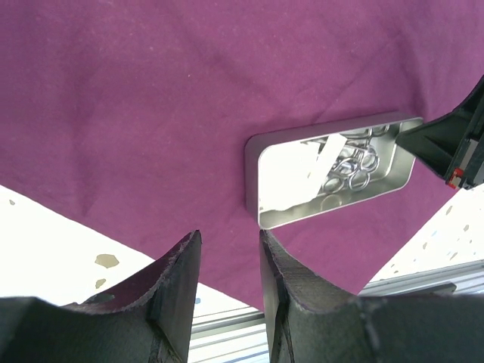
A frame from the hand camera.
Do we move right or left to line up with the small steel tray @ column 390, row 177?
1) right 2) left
1

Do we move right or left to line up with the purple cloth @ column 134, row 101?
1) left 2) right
1

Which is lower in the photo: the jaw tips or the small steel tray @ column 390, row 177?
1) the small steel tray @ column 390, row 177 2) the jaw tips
2

